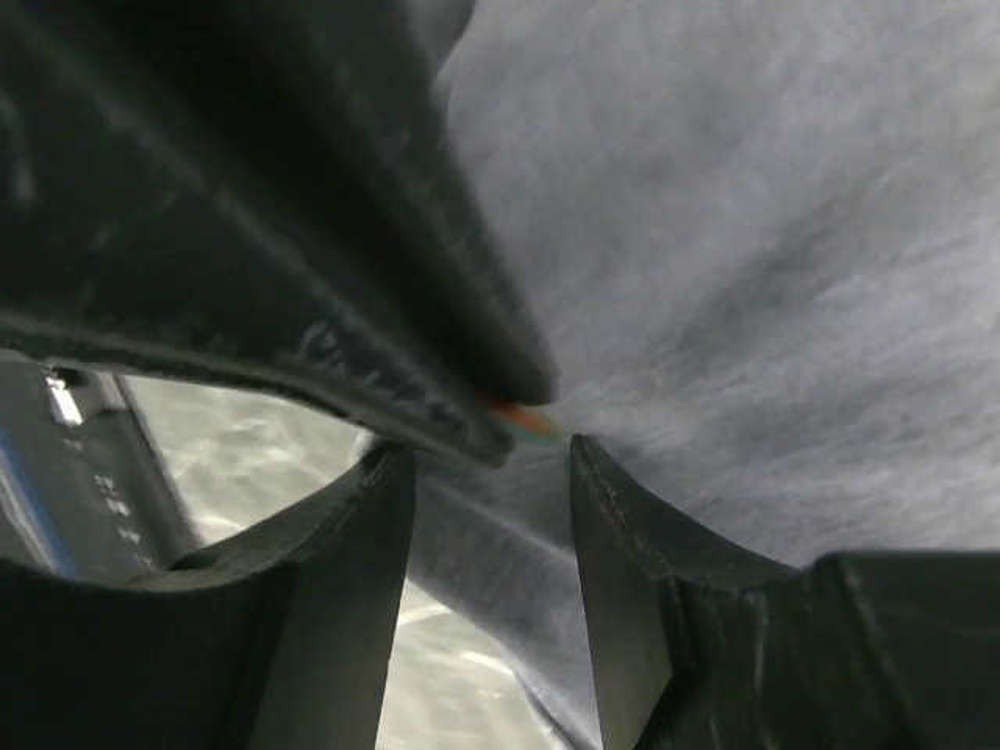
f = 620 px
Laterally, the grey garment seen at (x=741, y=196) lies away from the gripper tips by 2.1 inches to the right.
